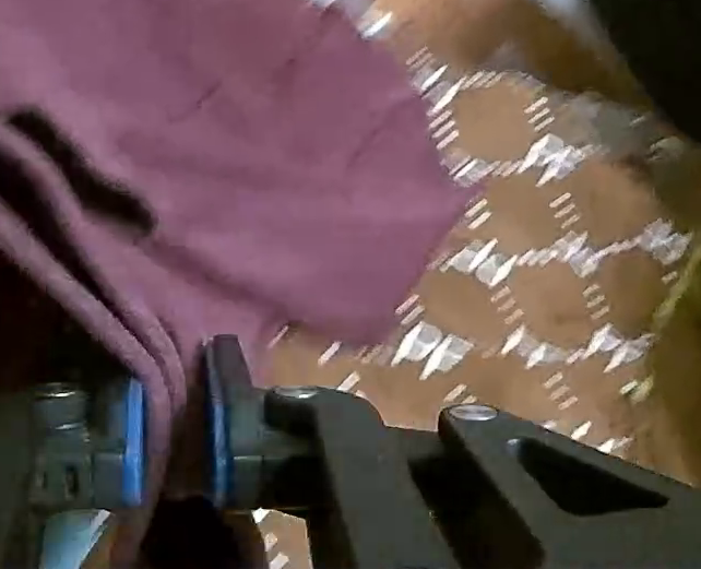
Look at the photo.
| sensor-to-point (303, 301) distance | 39.3 centimeters |
| point (689, 269) depth (from camera) | 55.0 centimeters |
| depth at point (361, 89) | 55.3 centimeters |
| direct distance point (689, 269)–point (566, 213) | 10.1 centimeters |
